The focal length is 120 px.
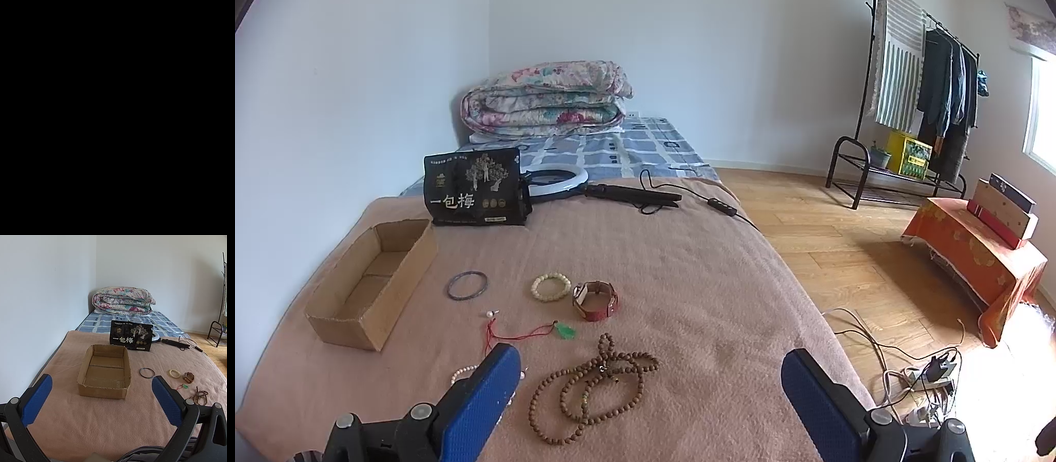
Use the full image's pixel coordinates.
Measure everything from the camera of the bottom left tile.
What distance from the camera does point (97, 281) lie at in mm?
1586

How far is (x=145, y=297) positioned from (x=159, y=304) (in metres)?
0.641

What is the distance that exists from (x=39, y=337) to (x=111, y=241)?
1746 millimetres

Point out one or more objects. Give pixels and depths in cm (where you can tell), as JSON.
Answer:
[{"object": "cream bead bracelet", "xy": [174, 373]}, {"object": "dark bangle", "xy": [147, 373]}, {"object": "empty open cardboard box", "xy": [104, 374], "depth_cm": 48.1}, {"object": "folded quilt", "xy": [123, 300], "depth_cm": 129.9}, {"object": "black printed bag", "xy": [131, 338], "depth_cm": 65.4}, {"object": "long brown bead necklace", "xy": [199, 396]}]

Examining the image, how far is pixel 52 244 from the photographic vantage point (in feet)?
1.180

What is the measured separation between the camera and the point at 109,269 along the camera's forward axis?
1.492 meters

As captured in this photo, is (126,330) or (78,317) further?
(78,317)

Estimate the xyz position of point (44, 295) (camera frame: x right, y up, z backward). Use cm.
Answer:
(-30.4, 23.6, -43.4)

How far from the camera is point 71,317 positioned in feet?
2.665

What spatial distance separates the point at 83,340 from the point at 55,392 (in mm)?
408

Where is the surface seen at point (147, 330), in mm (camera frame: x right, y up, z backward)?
(185, 98, -636)

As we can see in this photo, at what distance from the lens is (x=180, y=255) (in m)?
1.287

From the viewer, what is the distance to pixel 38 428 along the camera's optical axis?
0.240m

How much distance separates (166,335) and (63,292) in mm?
830

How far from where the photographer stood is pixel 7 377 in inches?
10.22

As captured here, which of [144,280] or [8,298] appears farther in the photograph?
[144,280]

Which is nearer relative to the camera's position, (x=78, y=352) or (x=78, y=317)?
(x=78, y=352)

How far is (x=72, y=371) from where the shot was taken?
18.86 inches
